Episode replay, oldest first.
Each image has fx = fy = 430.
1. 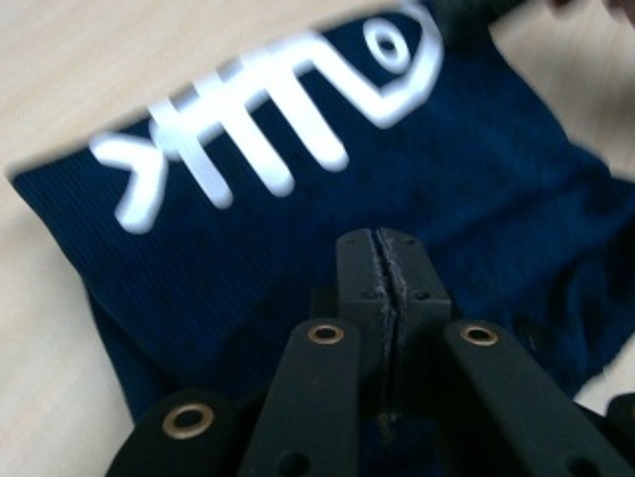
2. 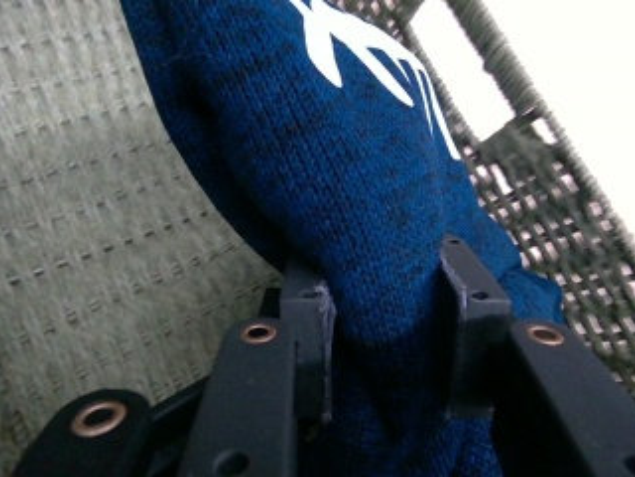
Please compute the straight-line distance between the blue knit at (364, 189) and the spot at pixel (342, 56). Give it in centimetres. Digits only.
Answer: 3.7
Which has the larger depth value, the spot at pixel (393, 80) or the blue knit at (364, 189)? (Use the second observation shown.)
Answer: spot at pixel (393, 80)
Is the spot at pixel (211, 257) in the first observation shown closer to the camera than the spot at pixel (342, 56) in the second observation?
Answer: No
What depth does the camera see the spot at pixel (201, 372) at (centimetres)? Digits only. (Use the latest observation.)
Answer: 22.1
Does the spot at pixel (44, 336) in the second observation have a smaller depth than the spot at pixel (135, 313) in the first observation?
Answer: No
